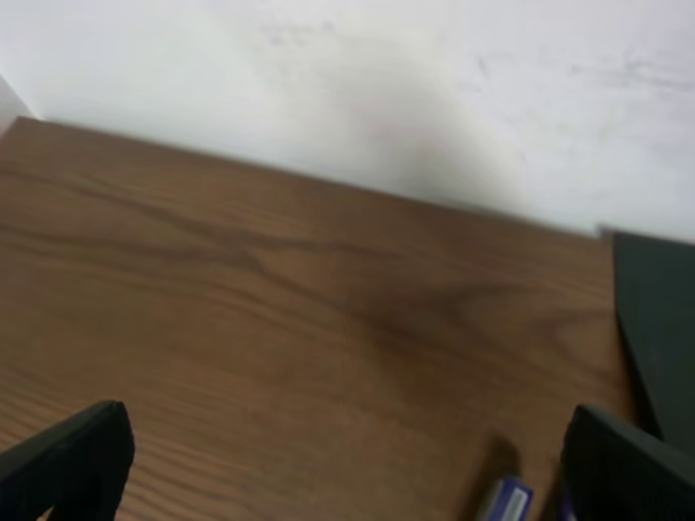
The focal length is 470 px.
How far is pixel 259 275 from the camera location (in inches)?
16.95

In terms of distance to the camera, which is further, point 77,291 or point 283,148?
point 283,148

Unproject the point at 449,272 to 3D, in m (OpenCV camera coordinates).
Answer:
(0.092, 0.011, 0.426)

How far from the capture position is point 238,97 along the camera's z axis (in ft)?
1.519

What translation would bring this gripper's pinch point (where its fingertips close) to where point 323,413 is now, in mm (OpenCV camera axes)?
(-17, 86, 274)

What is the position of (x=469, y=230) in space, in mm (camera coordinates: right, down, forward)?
(116, -28, 447)

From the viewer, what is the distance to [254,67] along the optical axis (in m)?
0.427

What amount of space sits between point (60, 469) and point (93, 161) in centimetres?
51.2

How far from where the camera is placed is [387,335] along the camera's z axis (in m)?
0.399

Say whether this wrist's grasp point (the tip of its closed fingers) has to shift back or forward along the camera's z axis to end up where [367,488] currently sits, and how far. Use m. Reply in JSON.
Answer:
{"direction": "forward", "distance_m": 0.247}

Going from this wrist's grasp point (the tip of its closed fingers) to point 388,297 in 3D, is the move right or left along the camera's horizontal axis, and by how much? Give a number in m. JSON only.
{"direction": "right", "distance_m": 0.038}

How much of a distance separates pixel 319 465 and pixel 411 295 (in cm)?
15.9

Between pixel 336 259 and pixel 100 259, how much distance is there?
226mm

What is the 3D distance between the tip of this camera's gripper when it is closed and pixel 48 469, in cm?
5.0

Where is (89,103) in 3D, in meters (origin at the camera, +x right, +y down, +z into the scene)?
(-0.299, -0.182, 0.537)

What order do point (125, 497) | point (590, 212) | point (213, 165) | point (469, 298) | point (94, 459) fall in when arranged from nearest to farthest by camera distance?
1. point (94, 459)
2. point (125, 497)
3. point (469, 298)
4. point (590, 212)
5. point (213, 165)

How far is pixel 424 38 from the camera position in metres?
0.359

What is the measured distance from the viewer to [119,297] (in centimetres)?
42.5

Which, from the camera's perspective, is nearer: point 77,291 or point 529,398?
point 529,398

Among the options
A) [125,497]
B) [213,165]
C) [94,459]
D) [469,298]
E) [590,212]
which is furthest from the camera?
[213,165]

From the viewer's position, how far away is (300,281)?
427 mm

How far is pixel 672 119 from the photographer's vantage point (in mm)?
356

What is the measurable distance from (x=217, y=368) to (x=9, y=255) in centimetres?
24.8

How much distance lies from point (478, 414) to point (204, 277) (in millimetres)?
264

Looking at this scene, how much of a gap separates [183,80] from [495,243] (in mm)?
345

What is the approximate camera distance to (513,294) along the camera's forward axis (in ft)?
1.356

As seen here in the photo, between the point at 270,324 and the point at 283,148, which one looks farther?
the point at 283,148
